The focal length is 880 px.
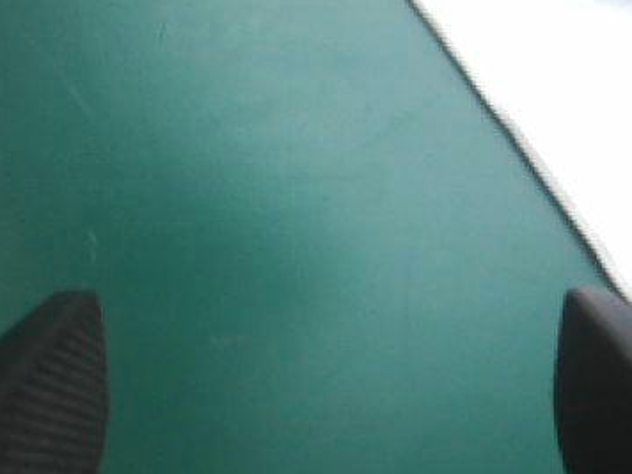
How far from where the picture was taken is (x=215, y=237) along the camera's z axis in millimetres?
275

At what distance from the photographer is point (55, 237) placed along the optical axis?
0.888 ft

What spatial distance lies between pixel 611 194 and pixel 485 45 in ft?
0.212

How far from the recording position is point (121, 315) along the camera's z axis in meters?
0.274

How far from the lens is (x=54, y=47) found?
0.265m

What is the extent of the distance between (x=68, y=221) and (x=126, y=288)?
0.089 feet

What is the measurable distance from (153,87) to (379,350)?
0.108 metres

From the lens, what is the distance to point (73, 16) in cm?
26.4

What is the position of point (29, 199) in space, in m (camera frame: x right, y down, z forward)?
(-0.087, -0.012, 0.269)

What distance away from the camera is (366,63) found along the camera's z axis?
27.5cm

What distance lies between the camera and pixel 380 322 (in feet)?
0.925

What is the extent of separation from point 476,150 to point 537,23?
46 mm

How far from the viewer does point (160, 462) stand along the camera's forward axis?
0.912 ft

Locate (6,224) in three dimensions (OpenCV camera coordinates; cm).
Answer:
(-9.3, -0.4, 26.9)

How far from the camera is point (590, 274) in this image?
0.949ft

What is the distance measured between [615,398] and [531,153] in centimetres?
19.0

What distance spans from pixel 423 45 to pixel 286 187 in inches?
2.50

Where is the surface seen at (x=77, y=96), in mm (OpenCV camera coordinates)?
(-73, -43, 267)
